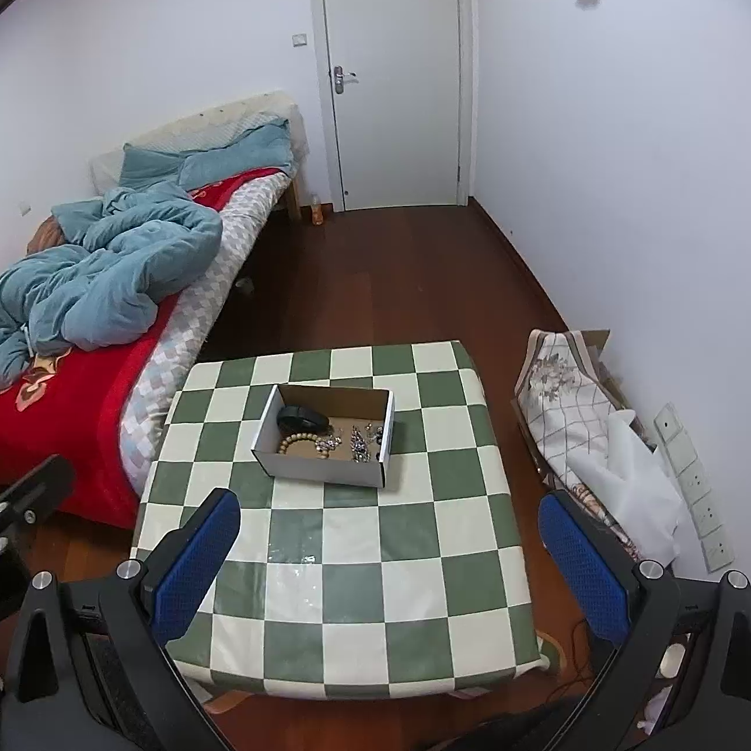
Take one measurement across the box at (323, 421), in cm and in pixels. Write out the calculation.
Physical size ~ 13.9 cm
Opposite edges: (318, 481), (327, 387)
Apparent size = sqrt((327 - 318)**2 + (481 - 387)**2) = 94 px
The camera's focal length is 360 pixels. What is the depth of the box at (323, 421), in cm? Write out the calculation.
Depth = focal length * physical size / apparent size = 360 * 13.9 / 94 = 53.2 cm
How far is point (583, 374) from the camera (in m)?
0.89
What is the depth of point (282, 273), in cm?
175.1
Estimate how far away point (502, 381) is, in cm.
120.9
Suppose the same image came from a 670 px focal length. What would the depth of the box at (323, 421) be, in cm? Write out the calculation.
Depth = focal length * physical size / apparent size = 670 * 13.9 / 94 = 99.1 cm
